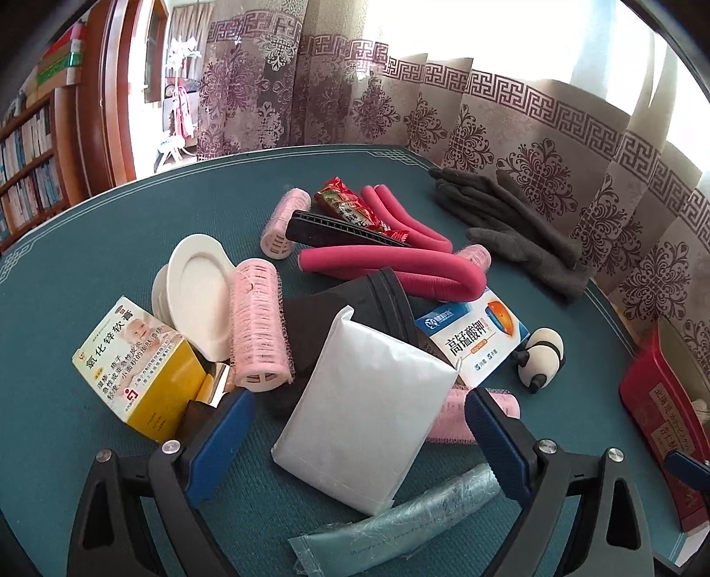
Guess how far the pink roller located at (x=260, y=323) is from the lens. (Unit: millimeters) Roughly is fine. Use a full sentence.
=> In this image, the depth of the pink roller located at (x=260, y=323) is roughly 120 mm.
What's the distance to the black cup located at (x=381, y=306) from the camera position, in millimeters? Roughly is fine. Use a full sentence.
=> The distance from the camera to the black cup located at (x=381, y=306) comes out to 121 mm.
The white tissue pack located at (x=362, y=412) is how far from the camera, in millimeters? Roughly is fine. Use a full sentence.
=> Seen from the camera, the white tissue pack located at (x=362, y=412) lies at a depth of 94 mm.
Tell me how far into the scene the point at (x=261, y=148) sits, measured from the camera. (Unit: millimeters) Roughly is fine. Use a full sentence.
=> The distance from the camera to the point at (x=261, y=148) comes out to 377 mm.
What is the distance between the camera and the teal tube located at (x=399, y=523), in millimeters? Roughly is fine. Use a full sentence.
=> The teal tube located at (x=399, y=523) is at a depth of 86 mm.
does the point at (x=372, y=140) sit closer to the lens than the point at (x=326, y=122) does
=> No
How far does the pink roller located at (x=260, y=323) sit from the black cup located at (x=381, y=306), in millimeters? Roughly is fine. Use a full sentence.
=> The black cup located at (x=381, y=306) and the pink roller located at (x=260, y=323) are 56 mm apart.
